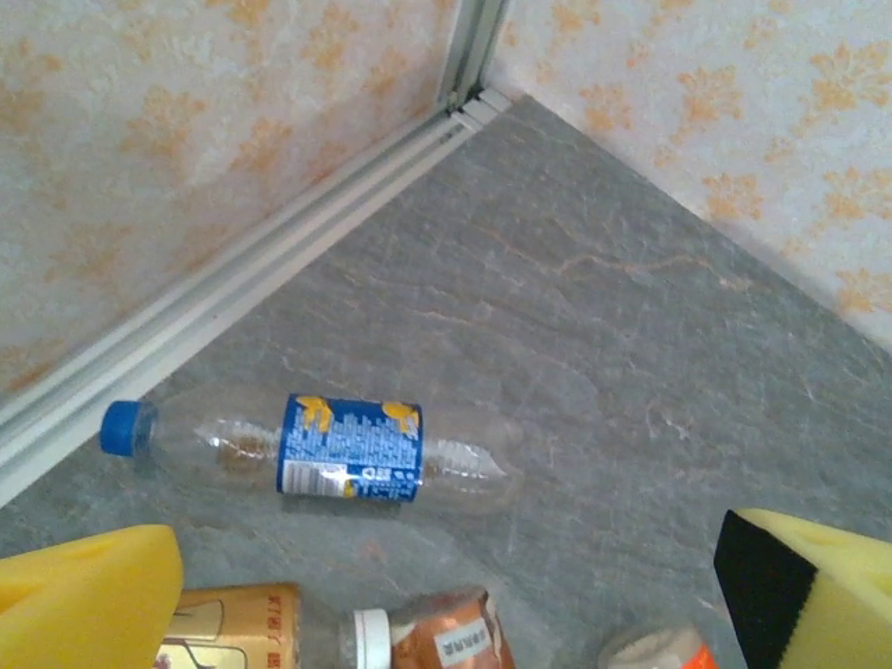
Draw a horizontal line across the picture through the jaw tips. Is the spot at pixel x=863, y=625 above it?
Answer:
no
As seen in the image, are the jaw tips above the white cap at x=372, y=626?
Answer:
yes
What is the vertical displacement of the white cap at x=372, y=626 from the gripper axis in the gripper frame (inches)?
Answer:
7 down
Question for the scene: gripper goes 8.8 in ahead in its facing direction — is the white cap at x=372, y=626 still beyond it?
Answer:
no
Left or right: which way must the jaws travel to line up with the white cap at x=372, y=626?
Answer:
left
